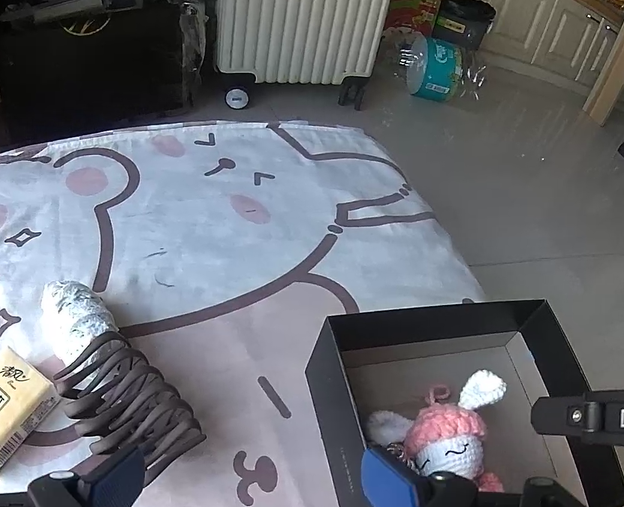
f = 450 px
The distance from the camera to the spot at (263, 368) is 31 centimeters.
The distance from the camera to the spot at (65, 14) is 63 centimeters.
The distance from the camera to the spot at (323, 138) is 55 centimeters.
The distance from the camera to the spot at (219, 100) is 92 centimeters.
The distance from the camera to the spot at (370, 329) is 30 centimeters.
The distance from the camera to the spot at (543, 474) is 29 centimeters.
